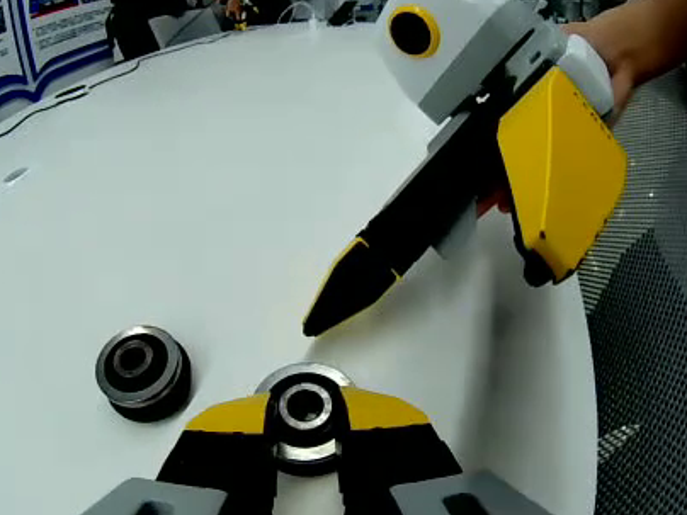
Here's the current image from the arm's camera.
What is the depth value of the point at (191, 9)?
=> 1.231 metres
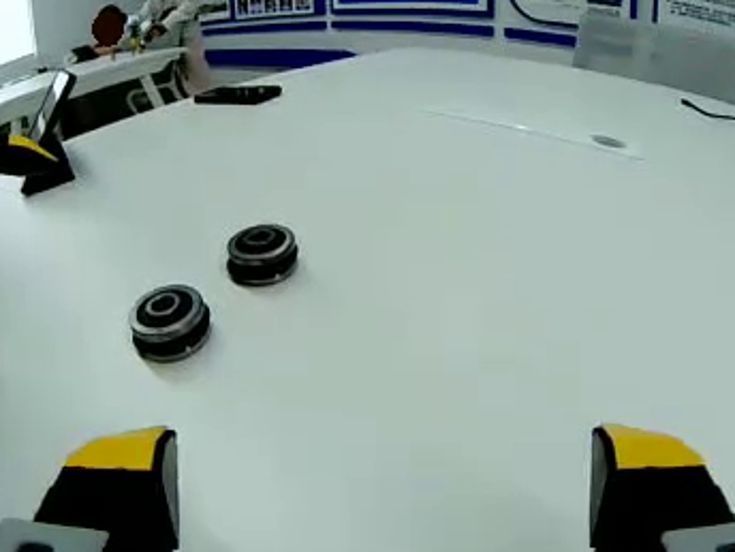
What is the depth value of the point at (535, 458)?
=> 0.155 metres
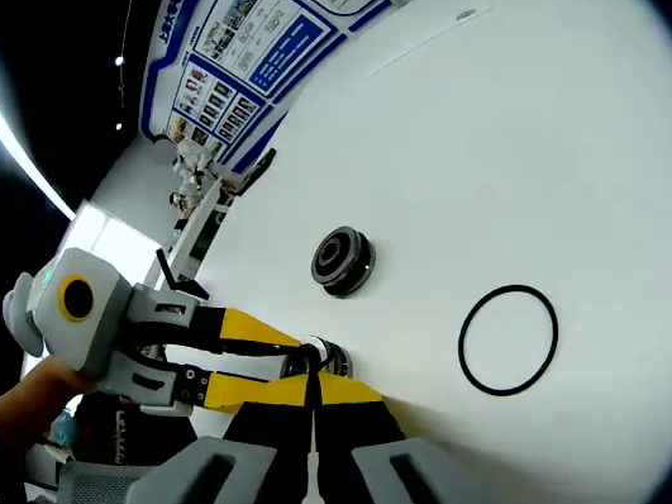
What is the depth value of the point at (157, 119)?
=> 2.928 metres
